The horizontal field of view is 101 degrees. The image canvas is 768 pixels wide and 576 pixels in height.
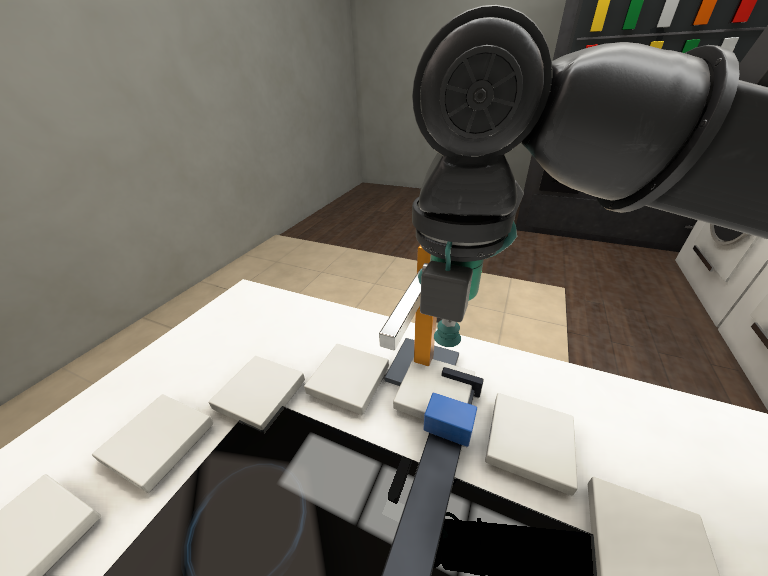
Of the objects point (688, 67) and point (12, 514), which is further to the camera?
point (12, 514)

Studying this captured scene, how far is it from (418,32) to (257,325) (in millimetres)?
3853

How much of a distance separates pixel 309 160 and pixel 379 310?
2.058 metres

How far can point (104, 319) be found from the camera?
1858mm

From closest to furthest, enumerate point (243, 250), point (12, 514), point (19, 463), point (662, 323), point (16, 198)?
point (12, 514) → point (19, 463) → point (16, 198) → point (662, 323) → point (243, 250)

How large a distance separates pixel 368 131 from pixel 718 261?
3.564 metres

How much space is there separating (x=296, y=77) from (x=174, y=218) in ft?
5.708

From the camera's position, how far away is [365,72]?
3.662 metres

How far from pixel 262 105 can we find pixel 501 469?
3.019m

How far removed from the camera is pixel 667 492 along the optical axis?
0.334 m

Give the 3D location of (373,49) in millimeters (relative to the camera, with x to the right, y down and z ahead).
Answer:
(-116, -2644, 3504)

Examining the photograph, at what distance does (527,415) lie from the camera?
38.8 cm

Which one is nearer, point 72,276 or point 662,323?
point 72,276

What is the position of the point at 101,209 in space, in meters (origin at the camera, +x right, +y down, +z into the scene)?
(-1.550, -0.431, 1.735)

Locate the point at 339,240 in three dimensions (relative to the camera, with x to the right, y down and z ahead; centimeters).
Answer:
(-41.4, -44.2, 294.5)

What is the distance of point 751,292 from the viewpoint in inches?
64.91

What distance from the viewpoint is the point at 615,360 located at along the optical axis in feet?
5.481

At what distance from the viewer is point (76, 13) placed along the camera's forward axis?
1.490 meters

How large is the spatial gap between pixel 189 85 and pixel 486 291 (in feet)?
7.752

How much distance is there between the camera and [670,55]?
148 mm

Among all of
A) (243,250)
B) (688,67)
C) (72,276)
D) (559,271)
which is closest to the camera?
(688,67)

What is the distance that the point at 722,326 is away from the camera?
1803 millimetres
